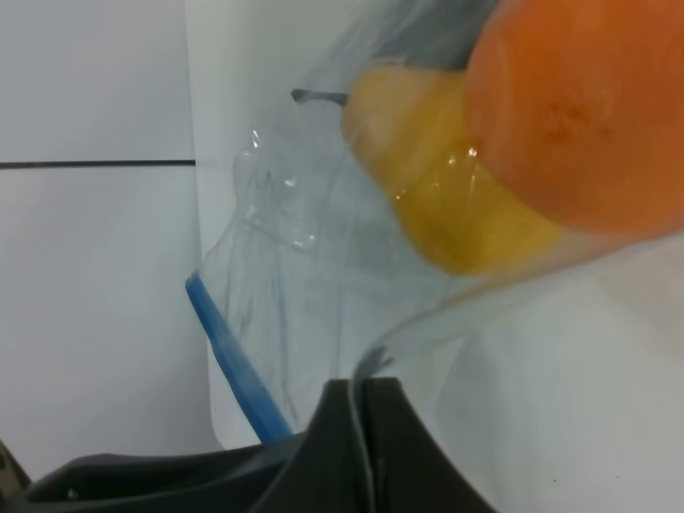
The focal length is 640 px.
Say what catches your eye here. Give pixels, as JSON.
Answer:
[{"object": "strip", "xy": [234, 375]}]

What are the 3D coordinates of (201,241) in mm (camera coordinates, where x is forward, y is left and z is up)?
(721, 155, 22)

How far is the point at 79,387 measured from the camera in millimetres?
720

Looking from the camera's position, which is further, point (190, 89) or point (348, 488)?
point (190, 89)

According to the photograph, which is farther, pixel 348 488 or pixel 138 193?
pixel 138 193

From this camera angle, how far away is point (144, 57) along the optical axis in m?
0.693

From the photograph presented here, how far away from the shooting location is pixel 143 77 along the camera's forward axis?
69.6 centimetres

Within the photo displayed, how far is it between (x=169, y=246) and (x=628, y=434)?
58.8 cm

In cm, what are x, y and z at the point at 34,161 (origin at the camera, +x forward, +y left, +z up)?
(66.8, 31.3, 10.1)

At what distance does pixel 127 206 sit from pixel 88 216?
4.2 cm

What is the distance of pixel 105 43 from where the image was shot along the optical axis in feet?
2.212

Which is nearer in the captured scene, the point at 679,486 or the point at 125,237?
the point at 679,486

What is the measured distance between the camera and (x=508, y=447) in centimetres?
29.4

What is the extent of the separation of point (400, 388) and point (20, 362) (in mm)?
686

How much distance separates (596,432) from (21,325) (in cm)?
61.6

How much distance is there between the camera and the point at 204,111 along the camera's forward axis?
66.1 centimetres

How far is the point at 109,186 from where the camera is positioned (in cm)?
69.8

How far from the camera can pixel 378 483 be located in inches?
3.54
